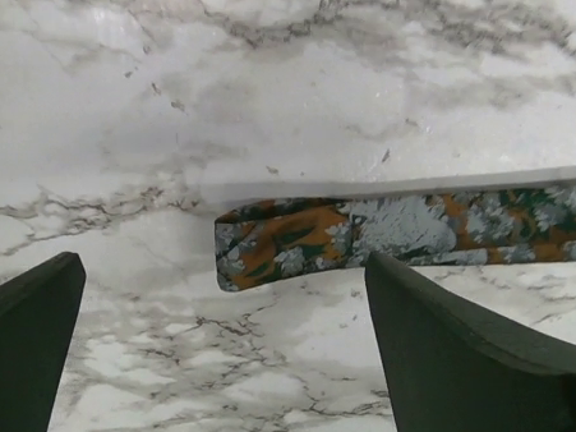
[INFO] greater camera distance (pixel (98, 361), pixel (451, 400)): Pixel (98, 361).
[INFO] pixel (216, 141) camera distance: 234 millimeters.
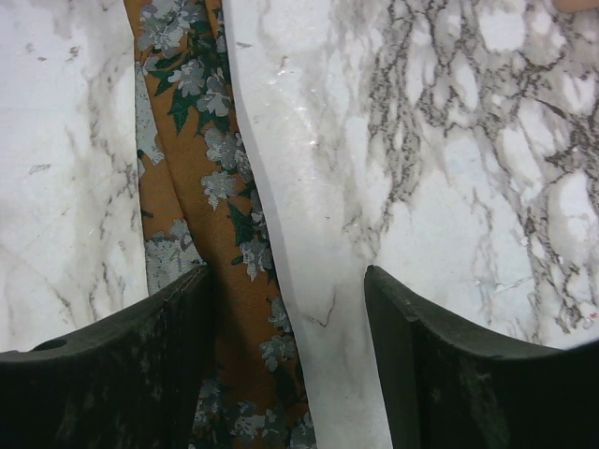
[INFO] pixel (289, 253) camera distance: 156 millimeters.
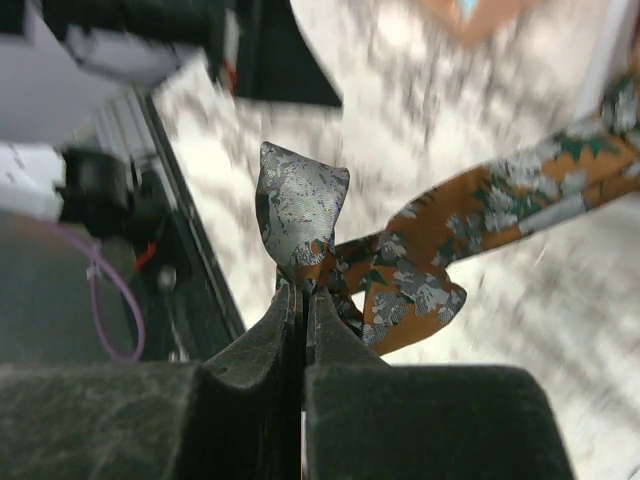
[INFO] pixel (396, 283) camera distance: 155 millimeters.
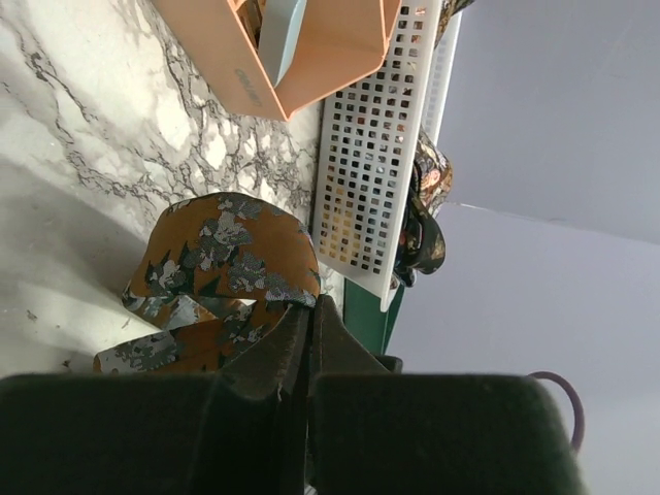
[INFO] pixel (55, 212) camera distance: 162 millimeters.
